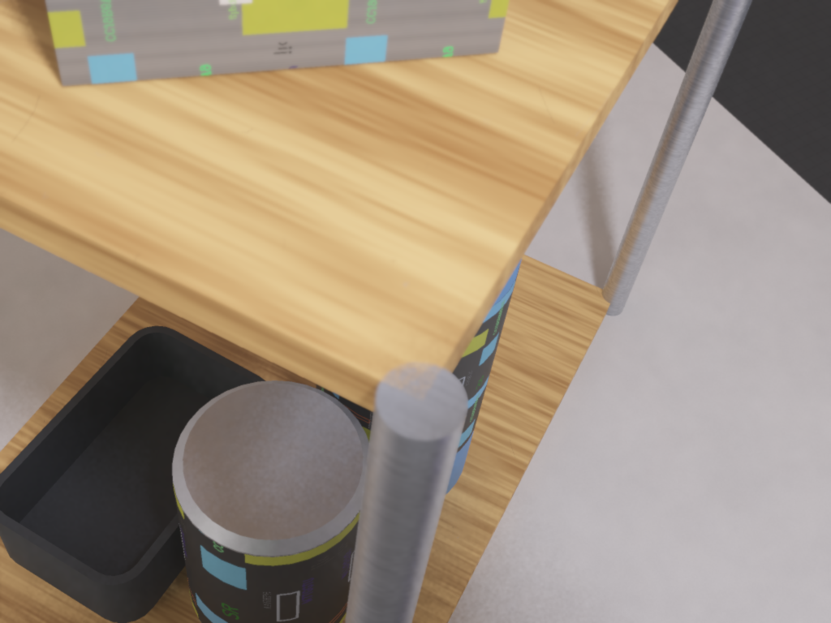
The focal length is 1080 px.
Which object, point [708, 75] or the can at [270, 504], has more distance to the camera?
Point [708, 75], it's more distant.
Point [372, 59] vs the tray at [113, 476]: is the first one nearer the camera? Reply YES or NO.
YES
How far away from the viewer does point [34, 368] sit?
Somewhere near 55.2 cm.
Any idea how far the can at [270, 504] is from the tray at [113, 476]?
Roughly 14.8 cm in a straight line.
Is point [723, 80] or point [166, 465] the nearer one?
Point [166, 465] is closer.
